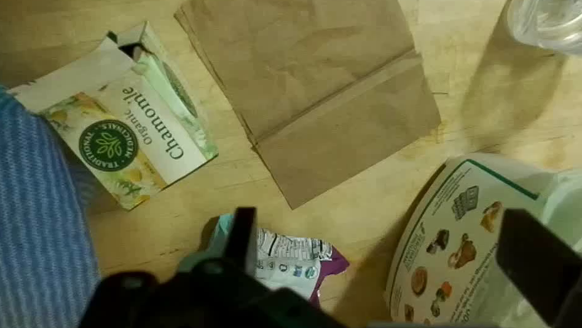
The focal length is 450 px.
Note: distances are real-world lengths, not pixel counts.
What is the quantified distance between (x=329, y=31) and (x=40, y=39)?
8.59 inches

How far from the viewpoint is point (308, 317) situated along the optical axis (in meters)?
0.09

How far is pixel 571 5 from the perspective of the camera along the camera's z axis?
0.39 metres

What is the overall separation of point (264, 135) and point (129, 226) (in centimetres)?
14.4

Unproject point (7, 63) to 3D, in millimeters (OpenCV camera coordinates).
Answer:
(-204, -72, 327)

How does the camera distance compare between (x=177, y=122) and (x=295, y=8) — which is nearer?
(x=177, y=122)

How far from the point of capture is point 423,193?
46.8 cm

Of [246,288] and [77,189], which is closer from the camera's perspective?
[246,288]

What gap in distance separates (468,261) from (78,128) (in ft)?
1.00

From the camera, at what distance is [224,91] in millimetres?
374

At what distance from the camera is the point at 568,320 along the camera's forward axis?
88 mm

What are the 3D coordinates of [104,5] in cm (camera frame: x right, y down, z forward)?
(-13.5, -11.4, 32.9)

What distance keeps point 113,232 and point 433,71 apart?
32.3 cm

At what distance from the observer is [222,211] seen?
41.5cm

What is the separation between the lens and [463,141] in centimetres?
45.7

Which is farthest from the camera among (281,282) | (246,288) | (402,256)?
(402,256)

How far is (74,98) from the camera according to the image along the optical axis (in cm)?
23.2

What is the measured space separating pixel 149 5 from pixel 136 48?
0.380ft

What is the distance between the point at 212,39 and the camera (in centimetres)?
35.5

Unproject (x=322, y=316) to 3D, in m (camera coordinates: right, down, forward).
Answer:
(0.006, 0.030, 0.090)

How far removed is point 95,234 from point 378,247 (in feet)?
0.91

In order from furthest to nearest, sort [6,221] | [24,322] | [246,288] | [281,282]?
[281,282], [24,322], [6,221], [246,288]

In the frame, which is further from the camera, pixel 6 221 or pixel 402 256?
pixel 402 256
